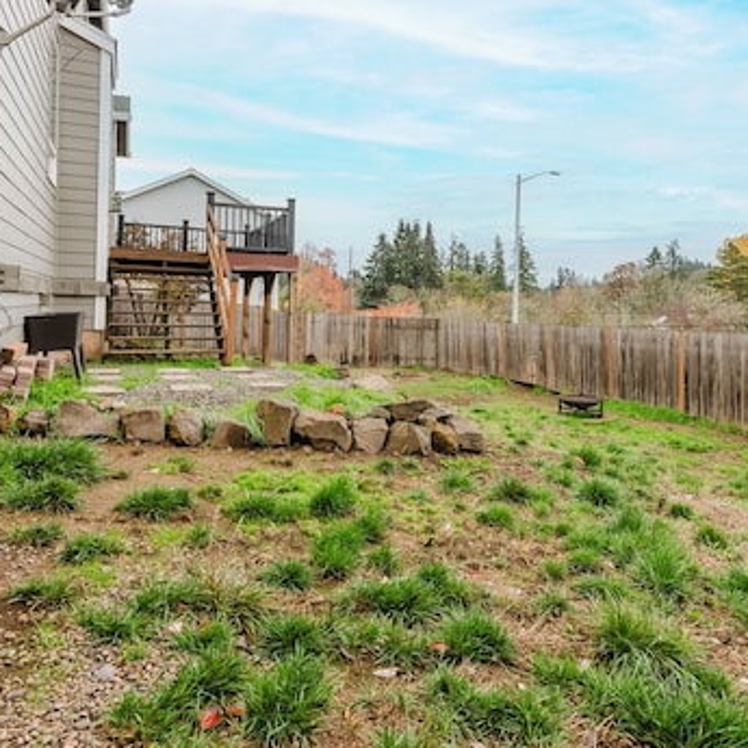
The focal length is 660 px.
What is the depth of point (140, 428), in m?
5.176
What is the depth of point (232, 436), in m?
5.359
